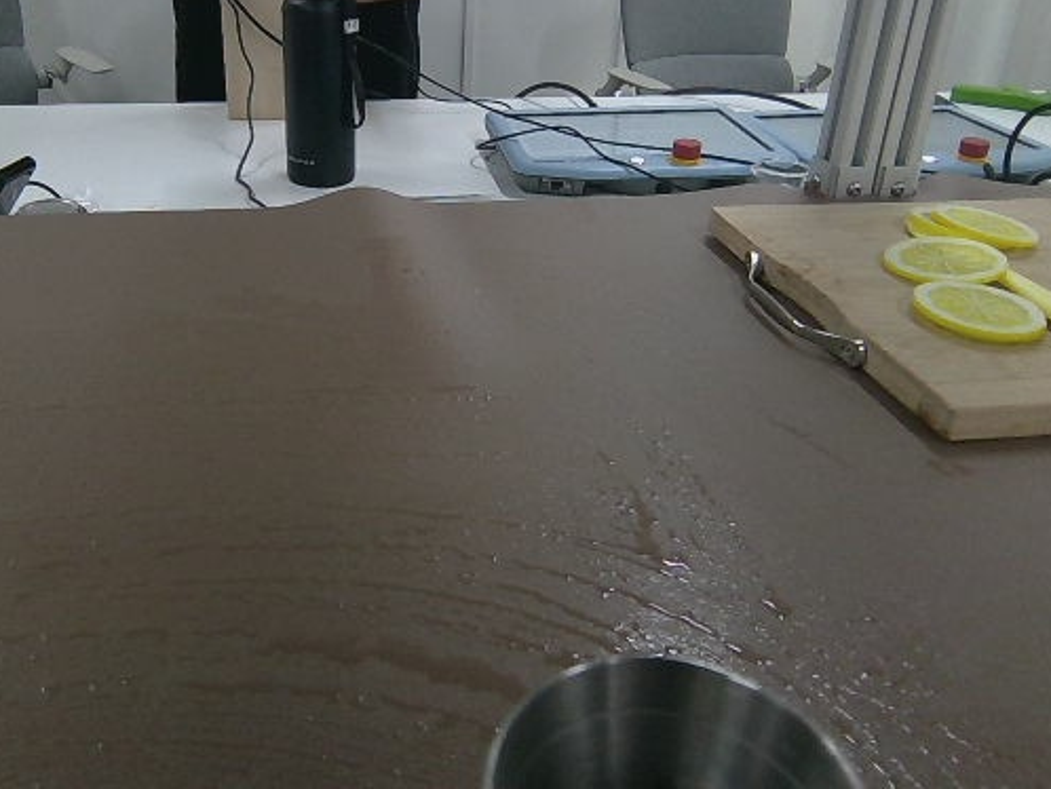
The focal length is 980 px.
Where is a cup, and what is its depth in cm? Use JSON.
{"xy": [623, 720], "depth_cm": 14.4}
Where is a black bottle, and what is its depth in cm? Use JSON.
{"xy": [319, 9], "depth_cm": 92.2}
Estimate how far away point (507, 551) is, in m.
0.339
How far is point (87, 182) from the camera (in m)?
0.989
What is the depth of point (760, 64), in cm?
225.8
